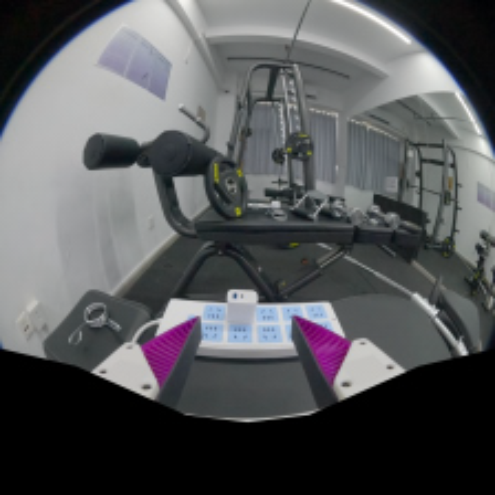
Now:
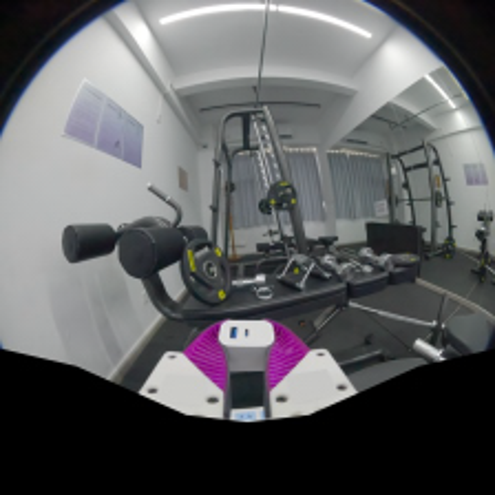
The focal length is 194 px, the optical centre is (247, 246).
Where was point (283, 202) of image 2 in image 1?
[300, 151]
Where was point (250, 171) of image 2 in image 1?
[269, 121]
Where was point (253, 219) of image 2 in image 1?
[263, 167]
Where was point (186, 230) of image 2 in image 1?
[211, 150]
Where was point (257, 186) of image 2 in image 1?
[273, 136]
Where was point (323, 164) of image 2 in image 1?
[342, 130]
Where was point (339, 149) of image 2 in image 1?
[360, 120]
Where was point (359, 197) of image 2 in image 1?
[371, 170]
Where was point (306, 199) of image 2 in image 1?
[319, 159]
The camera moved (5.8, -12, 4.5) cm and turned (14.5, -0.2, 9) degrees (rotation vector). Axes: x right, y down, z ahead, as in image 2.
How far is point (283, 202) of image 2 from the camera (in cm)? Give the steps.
In image 1: (300, 151)
Lens distortion: too large to triangulate
Depth ≈ 198.3 cm
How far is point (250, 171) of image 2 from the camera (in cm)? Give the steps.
In image 1: (269, 121)
Lens distortion: too large to triangulate
Depth ≈ 419.8 cm
